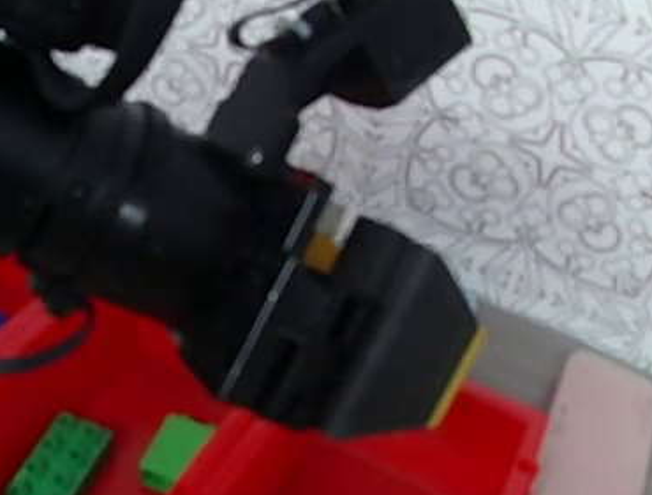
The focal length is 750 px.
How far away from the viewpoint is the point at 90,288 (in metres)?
0.192

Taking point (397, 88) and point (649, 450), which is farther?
point (649, 450)

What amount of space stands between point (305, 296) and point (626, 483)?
0.268m

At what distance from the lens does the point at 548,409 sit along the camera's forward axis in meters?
0.437

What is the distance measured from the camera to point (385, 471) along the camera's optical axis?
1.259 feet

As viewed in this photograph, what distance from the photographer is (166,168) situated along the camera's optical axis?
7.40 inches

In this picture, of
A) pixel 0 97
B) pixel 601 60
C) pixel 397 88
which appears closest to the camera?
pixel 0 97

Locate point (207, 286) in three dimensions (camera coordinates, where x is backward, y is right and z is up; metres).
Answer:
(-0.199, -0.032, -0.010)

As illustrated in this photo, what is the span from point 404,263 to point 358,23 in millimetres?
72

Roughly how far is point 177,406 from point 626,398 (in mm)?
268

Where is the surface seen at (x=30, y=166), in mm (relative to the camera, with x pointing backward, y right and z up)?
(-167, -70, 21)

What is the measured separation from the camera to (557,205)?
47.9 cm

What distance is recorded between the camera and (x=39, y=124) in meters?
0.168

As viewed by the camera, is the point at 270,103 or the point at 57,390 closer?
the point at 270,103

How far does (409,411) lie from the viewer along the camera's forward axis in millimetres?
212

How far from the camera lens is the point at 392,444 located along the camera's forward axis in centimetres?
37.4

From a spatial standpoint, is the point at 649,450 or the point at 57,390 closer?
the point at 57,390

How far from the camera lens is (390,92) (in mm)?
225

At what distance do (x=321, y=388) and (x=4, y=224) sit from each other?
3.74 inches

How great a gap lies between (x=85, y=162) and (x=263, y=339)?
63mm

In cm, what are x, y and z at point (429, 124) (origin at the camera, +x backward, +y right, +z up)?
(-49.1, 7.1, 8.3)

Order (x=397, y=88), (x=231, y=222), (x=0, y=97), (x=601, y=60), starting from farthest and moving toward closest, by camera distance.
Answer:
1. (x=601, y=60)
2. (x=397, y=88)
3. (x=231, y=222)
4. (x=0, y=97)

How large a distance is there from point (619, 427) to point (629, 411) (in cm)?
1.6
